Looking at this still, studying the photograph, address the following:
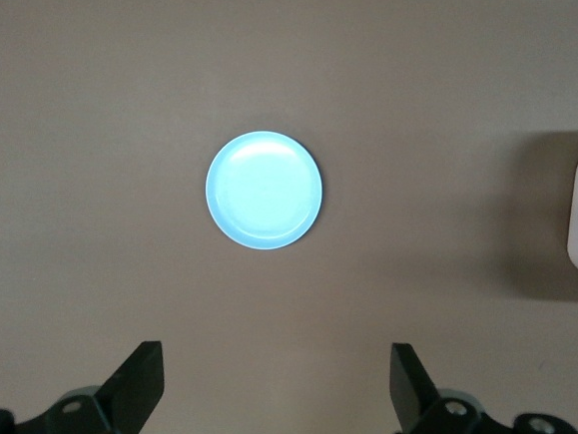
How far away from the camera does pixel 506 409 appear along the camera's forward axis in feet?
2.032

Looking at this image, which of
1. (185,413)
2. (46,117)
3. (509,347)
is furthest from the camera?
(185,413)

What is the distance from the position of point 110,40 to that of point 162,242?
0.339 m

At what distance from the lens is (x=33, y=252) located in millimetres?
703

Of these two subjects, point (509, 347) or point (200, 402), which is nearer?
point (509, 347)

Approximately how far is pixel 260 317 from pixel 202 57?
434mm

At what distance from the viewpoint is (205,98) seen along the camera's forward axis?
0.619 m

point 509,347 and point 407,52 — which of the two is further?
point 509,347

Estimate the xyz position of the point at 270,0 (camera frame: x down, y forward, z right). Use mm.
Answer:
(-328, 584, -29)

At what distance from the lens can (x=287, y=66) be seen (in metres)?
0.594

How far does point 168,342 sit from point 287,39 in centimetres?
54.7

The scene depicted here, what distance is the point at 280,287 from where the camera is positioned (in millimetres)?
646

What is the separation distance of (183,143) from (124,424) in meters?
0.558

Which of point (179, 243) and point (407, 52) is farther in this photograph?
point (179, 243)

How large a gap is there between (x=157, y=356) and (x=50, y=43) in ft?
2.266

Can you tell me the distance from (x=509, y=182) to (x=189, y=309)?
559mm

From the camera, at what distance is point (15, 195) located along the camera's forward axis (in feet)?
2.271

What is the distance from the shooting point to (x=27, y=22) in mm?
644

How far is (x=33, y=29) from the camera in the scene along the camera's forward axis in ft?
2.114

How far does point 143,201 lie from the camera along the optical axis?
659mm

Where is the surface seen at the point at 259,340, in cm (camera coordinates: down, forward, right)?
(21.3, 66.4, -5.1)

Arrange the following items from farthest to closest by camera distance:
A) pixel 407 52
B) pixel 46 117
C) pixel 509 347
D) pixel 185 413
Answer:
pixel 185 413, pixel 46 117, pixel 509 347, pixel 407 52

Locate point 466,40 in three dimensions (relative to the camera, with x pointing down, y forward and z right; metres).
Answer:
(-0.257, 0.552, 0.258)
